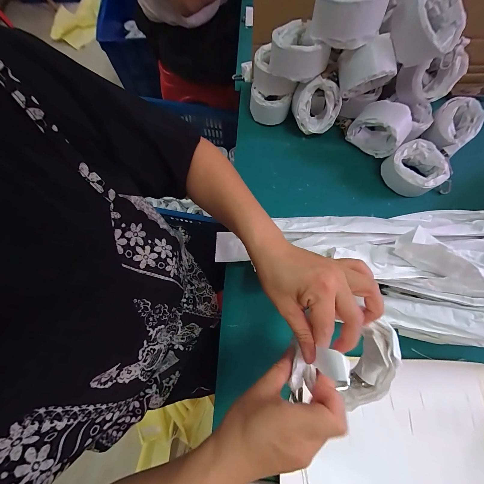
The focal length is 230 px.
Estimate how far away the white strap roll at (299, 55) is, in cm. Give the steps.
Endpoints: (300, 19), (301, 82)
Actual size ≈ 10.7 cm
Apparent size = √((301 − 300)² + (82 − 19)²) = 63 px
Depth = focal length × actual size / apparent size = 230 × 10.7 / 63 = 39.1 cm
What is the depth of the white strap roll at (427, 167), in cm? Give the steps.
Endpoints: (391, 189), (438, 150)
Actual size ≈ 11.8 cm
Apparent size = √((438 − 391)² + (189 − 150)²) = 61 px
Depth = focal length × actual size / apparent size = 230 × 11.8 / 61 = 44.5 cm
